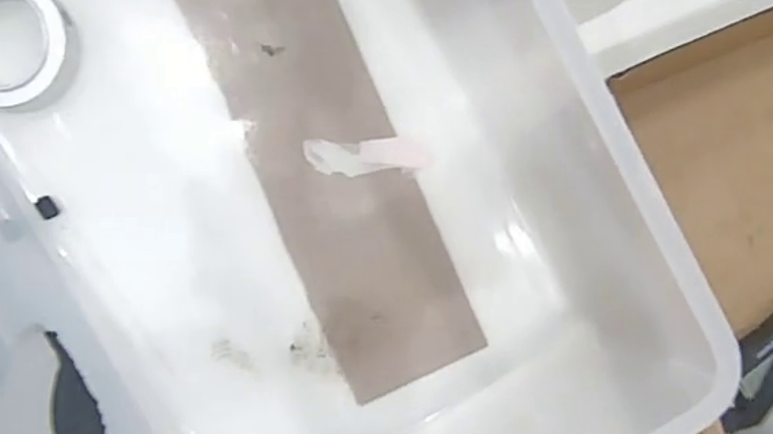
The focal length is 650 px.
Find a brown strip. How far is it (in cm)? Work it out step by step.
Position in the image: (308, 16)
Edge pixels: (249, 160), (382, 101)
Apparent span = sqrt((382 - 249)**2 + (160 - 101)**2) = 145 px
Real span ~ 5.9 cm
Distance = focal length * real span / apparent span = 650 * 5.9 / 145 = 26.4 cm
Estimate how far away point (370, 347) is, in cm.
27.8
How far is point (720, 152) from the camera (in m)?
0.287
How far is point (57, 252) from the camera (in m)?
0.257
